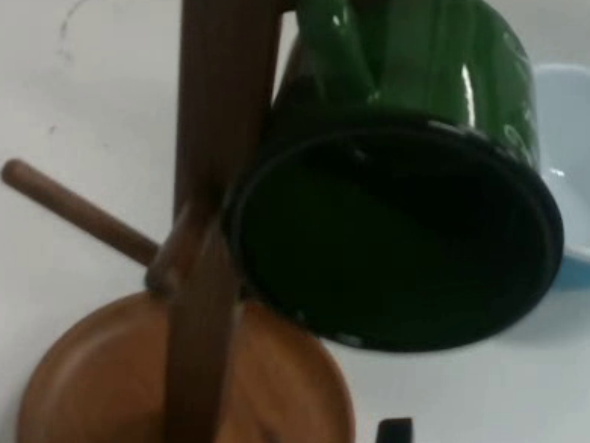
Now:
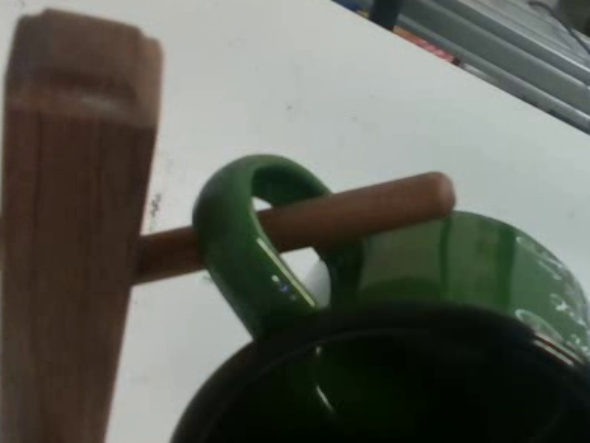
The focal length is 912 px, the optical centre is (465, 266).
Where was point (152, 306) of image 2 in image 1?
hidden
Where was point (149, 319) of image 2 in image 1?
hidden
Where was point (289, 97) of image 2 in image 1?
out of view
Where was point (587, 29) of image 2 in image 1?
out of view
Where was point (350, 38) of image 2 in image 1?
out of view
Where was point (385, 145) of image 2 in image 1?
out of view
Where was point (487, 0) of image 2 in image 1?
out of view
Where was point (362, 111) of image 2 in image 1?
out of view
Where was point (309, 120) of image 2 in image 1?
out of view
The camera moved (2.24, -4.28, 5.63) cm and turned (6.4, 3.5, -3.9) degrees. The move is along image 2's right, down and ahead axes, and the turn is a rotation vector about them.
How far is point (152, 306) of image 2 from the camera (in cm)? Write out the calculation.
Same point in image 1: hidden, so can't triangulate
Estimated depth ≈ 50.5 cm
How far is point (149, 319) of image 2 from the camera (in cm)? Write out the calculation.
Same point in image 1: hidden, so can't triangulate
Estimated depth ≈ 49.9 cm
